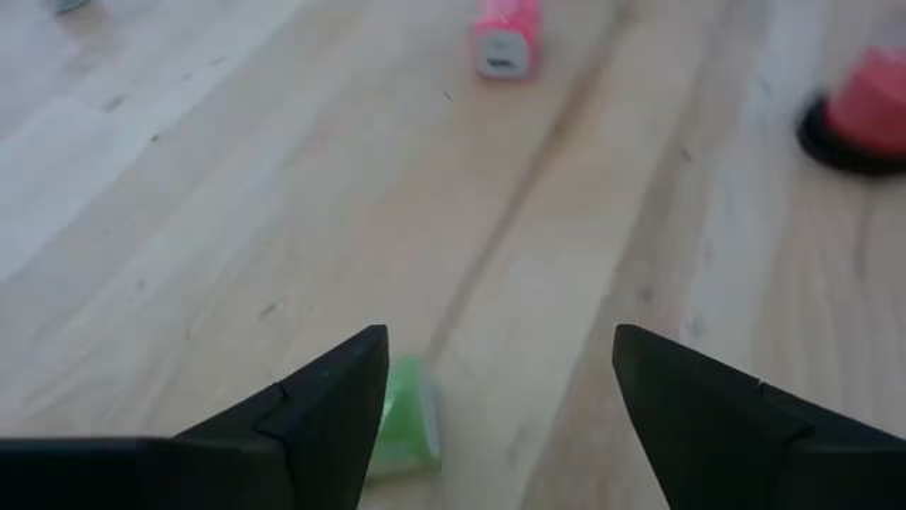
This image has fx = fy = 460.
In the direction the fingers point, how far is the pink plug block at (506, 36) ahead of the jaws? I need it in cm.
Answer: About 13 cm.
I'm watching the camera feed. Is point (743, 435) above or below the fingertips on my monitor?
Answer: Below.
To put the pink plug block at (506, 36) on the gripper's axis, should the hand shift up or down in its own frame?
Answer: Up.
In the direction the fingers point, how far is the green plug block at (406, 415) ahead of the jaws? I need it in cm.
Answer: About 1 cm.
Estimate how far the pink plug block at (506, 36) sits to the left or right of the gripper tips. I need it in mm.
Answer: 11 mm to the right.
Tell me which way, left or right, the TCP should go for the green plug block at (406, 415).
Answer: Left.
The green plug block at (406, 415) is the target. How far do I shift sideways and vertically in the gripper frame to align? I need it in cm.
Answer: 2 cm to the left / 3 cm down.
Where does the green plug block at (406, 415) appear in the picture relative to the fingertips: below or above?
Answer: Below.
